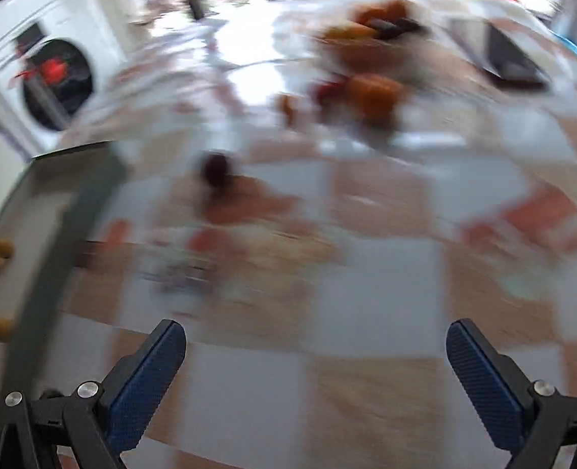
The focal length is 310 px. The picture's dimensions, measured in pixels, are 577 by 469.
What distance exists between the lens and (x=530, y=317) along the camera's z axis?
11.9cm

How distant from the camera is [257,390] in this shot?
139 millimetres

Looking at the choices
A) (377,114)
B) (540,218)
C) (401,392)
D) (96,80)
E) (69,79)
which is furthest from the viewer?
(96,80)

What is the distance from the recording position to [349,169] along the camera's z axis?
198 millimetres

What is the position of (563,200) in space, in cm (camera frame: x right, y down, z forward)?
(17.9, -2.3, 14.4)

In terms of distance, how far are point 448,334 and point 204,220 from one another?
0.537 feet

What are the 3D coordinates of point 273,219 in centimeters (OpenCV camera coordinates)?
(-1.0, -0.9, 19.2)

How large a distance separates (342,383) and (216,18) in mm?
627

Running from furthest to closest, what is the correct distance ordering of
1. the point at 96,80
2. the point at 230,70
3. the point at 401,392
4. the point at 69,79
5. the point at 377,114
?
the point at 96,80
the point at 69,79
the point at 230,70
the point at 377,114
the point at 401,392

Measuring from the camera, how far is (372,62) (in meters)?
0.224

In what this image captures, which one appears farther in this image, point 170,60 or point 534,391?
point 170,60

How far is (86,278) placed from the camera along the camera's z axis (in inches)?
8.24

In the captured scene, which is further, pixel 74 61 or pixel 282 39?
pixel 74 61

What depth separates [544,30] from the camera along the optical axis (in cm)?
26.0

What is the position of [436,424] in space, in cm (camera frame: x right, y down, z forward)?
(6.4, 8.6, 10.9)

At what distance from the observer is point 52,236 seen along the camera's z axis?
19.2 centimetres

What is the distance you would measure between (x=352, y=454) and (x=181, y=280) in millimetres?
137

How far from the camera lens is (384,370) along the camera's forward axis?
0.426ft

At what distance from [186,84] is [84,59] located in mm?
1482

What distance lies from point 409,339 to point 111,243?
0.221m

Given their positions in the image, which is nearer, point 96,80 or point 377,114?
point 377,114

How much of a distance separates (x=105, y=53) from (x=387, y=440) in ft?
6.801

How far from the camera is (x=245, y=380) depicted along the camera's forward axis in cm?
14.3
